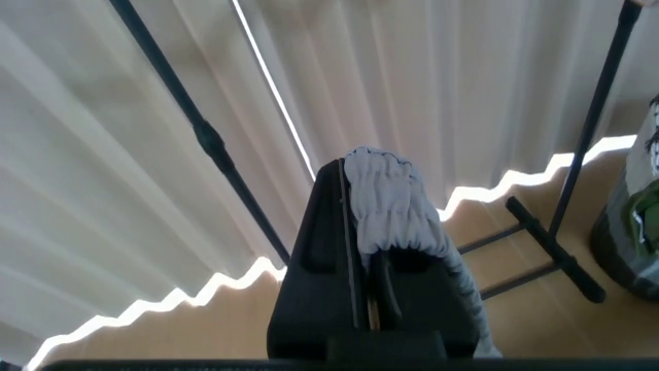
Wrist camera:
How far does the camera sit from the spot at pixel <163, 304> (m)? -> approximately 1.273 meters
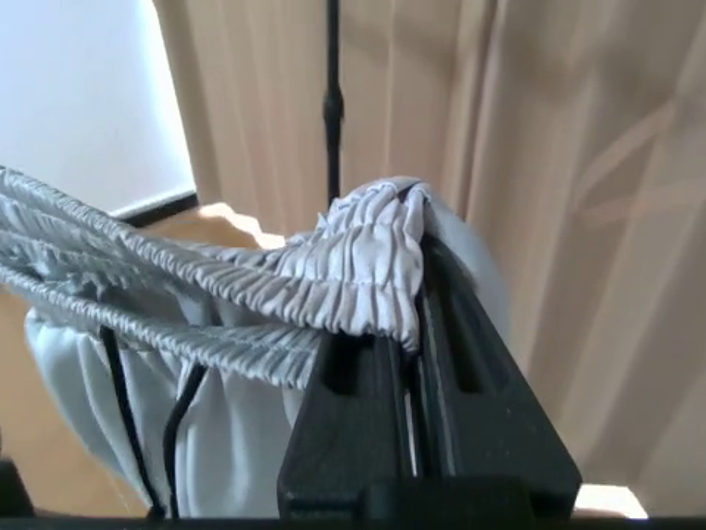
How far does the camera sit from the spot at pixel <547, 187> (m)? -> approximately 0.804 meters
